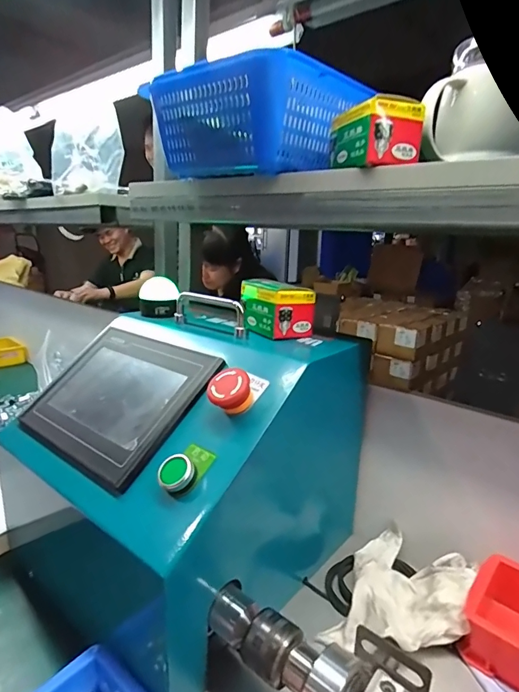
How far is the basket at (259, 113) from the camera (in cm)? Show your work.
Endpoints: (155, 113), (376, 93)
Actual span ≈ 24.1 cm
Span in pixels = √((376 − 155)² + (113 − 93)²) = 222 px
Focal length ≈ 420 px
Depth = focal length × actual span / span in pixels = 420 × 24.1 / 222 = 45.6 cm
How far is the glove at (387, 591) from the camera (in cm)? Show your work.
Endpoints: (319, 633), (467, 632)
Actual span ≈ 15.0 cm
Span in pixels = √((467 − 319)² + (633 − 632)²) = 148 px
Depth = focal length × actual span / span in pixels = 420 × 15.0 / 148 = 42.6 cm
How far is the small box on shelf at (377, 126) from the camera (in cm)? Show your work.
Endpoints: (330, 131), (422, 131)
Actual span ≈ 8.5 cm
Span in pixels = 422 − 330 = 92 px
Depth = focal length × actual span / span in pixels = 420 × 8.5 / 92 = 38.8 cm
